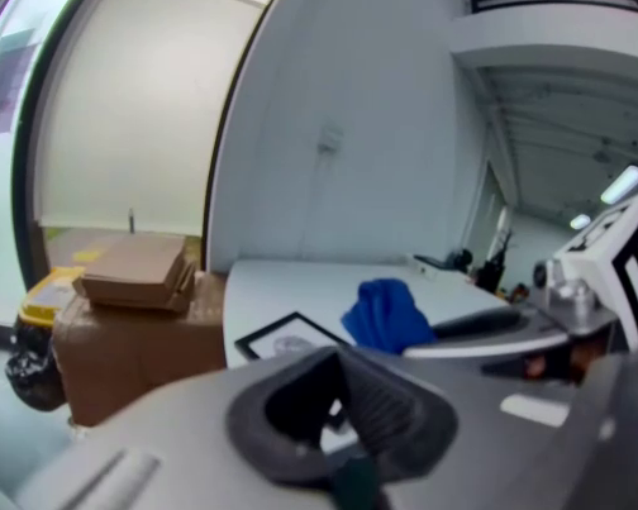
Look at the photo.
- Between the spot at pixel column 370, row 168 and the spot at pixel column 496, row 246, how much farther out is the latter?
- About 2.214m.
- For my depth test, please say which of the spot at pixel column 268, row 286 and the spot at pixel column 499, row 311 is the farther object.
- The spot at pixel column 268, row 286.
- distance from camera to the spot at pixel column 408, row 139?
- About 0.826m.
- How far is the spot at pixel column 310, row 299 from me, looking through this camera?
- About 0.484m.
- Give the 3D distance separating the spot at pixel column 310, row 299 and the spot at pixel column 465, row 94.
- About 1.834m.
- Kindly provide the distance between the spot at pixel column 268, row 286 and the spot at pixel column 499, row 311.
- About 0.486m.
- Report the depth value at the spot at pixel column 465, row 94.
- About 0.960m.
